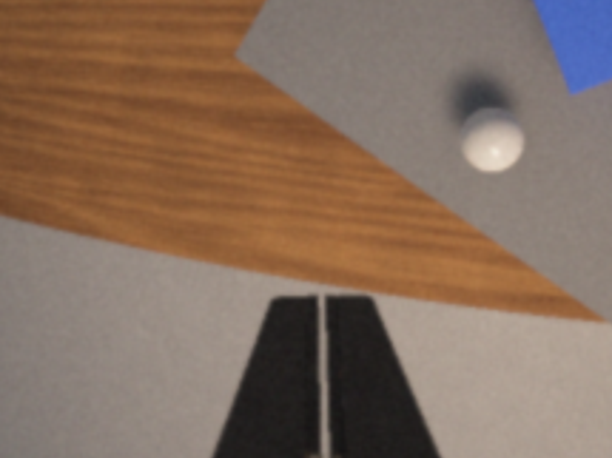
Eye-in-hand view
1. What's the straight distance from the surface at column 408, row 231 over to the ball at column 491, row 137?
10.6 cm
2. depth of the surface at column 132, row 254
144.0 cm
3. Please estimate how far the surface at column 488, row 365 lies from the surface at column 132, row 254.
76.7 cm
4. Is the surface at column 408, row 231 more in the foreground than the ball at column 491, row 137? (yes/no)
no
5. Along the viewing direction, how far away is the surface at column 488, row 365?
126.0 cm
